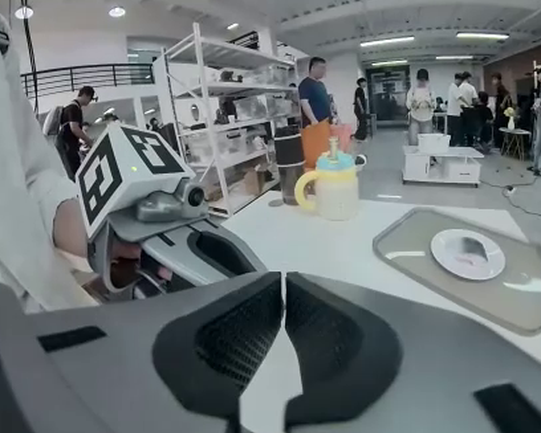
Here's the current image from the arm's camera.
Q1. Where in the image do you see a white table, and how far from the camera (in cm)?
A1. (x=326, y=250), 43 cm

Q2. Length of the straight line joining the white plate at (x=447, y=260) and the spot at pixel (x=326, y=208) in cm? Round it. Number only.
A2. 30

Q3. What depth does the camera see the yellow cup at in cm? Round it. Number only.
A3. 47

